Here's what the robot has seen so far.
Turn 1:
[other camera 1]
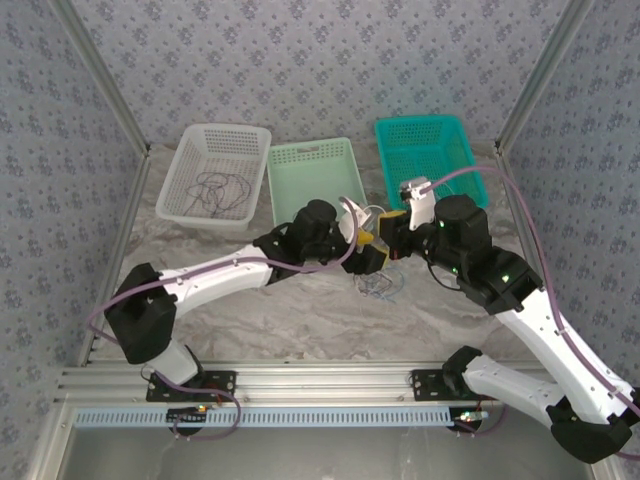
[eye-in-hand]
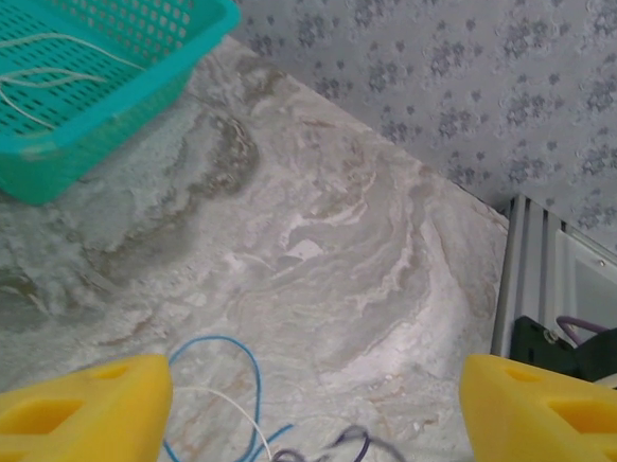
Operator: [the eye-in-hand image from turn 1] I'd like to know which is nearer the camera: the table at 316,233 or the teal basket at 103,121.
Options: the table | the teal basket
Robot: the teal basket
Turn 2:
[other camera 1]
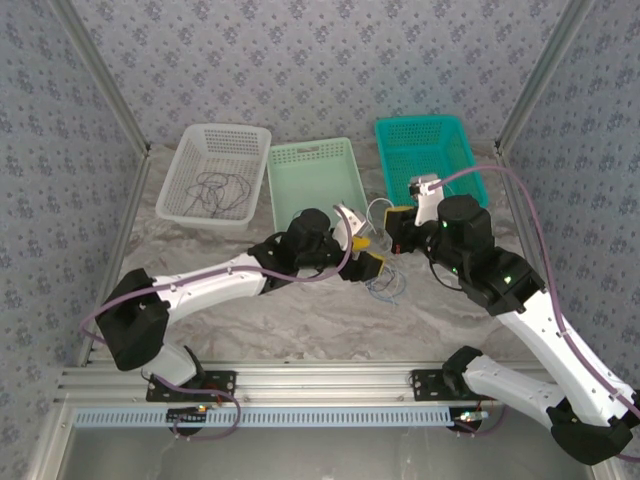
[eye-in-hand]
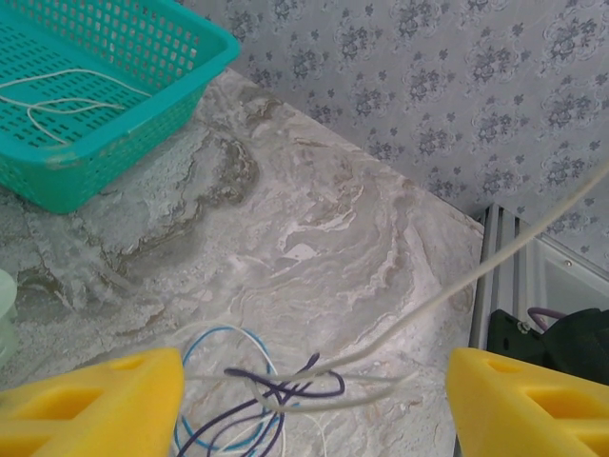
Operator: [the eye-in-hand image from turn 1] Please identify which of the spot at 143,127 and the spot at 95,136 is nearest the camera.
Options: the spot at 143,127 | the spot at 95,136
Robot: the spot at 95,136
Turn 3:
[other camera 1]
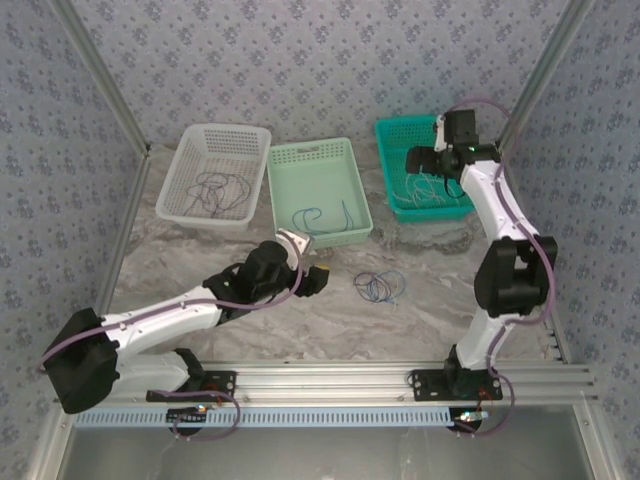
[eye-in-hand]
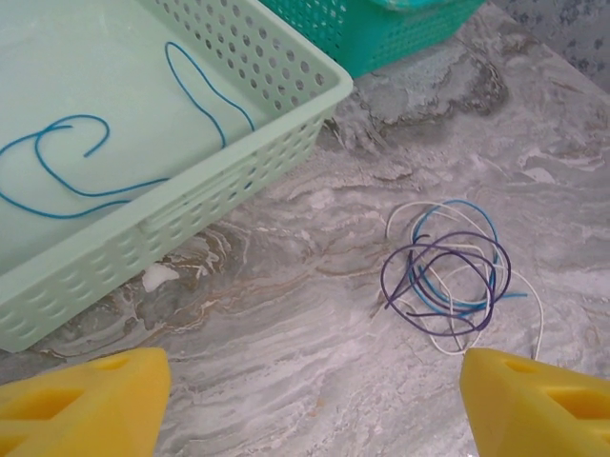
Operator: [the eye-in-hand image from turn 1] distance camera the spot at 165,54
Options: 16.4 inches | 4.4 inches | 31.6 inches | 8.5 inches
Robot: 16.4 inches
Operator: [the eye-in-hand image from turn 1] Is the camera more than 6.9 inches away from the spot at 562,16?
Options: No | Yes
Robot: Yes
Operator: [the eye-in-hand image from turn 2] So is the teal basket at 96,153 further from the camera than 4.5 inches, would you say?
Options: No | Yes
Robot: Yes
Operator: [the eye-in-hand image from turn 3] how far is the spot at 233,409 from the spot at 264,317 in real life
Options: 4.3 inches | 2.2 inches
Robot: 2.2 inches
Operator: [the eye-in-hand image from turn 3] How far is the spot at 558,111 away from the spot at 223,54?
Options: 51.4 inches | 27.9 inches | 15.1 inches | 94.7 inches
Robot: 15.1 inches
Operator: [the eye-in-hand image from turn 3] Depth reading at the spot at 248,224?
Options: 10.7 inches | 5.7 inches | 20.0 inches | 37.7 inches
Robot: 10.7 inches
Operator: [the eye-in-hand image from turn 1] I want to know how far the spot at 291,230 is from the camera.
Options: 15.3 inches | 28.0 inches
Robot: 15.3 inches
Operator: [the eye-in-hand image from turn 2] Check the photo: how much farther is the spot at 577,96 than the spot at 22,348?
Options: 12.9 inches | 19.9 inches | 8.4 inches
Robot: 8.4 inches
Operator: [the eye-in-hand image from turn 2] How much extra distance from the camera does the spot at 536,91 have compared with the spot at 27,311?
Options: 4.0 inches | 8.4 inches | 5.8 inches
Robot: 8.4 inches
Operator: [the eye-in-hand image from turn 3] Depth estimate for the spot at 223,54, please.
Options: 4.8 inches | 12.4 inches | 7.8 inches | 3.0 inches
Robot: 12.4 inches
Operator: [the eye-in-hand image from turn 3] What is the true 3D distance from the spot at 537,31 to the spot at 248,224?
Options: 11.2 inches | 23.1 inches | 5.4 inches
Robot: 23.1 inches
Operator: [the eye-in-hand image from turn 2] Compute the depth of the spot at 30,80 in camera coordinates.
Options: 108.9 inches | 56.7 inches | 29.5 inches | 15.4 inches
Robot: 15.4 inches
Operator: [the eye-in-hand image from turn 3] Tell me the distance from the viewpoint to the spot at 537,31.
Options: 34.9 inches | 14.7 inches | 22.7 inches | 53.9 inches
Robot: 22.7 inches
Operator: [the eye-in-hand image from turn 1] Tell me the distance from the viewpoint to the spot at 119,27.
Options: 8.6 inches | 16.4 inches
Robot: 16.4 inches
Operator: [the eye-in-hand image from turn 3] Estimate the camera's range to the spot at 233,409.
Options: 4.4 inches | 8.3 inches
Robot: 8.3 inches
